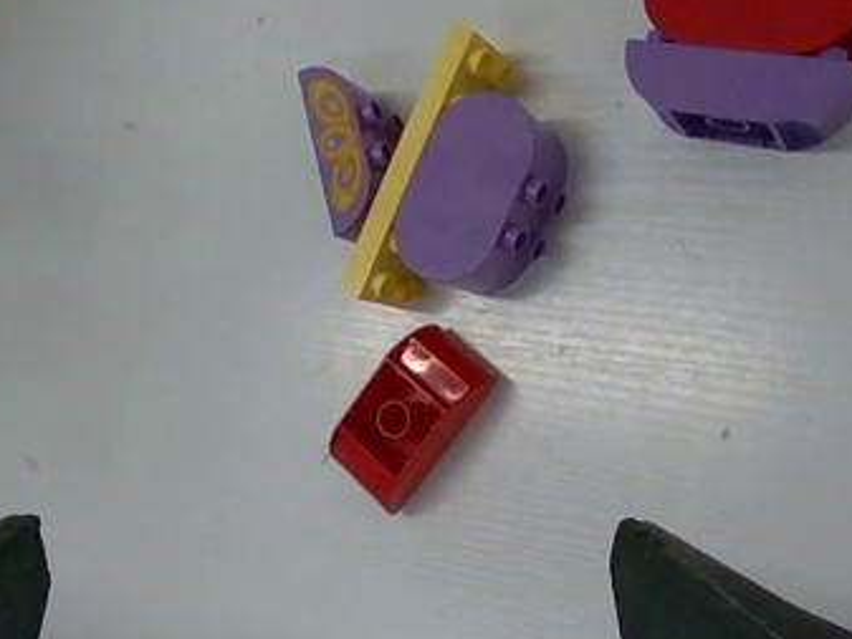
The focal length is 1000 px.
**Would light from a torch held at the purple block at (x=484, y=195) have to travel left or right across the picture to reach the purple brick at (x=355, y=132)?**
left

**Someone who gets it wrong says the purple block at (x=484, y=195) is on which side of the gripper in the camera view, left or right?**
left

